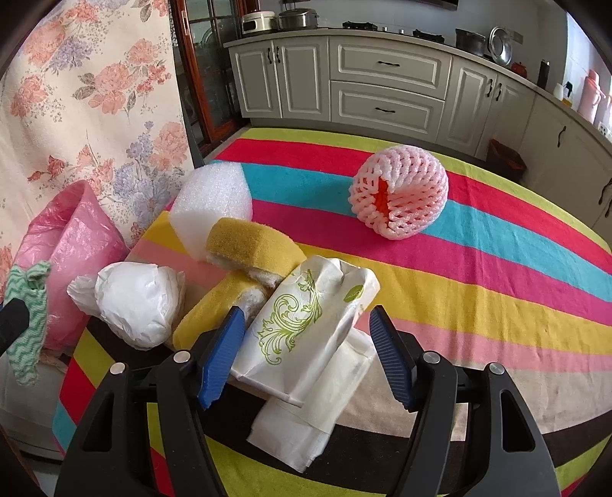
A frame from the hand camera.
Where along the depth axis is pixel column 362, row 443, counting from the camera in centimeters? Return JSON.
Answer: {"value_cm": 11.0}
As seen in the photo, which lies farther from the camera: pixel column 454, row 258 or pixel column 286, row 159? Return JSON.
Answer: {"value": "pixel column 286, row 159"}
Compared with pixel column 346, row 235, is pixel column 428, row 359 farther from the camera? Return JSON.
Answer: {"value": false}
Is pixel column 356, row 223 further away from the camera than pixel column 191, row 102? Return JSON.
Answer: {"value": false}
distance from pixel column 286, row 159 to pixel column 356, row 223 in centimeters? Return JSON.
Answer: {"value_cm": 14.2}
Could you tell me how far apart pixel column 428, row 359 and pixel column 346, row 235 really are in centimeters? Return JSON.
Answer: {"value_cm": 14.9}
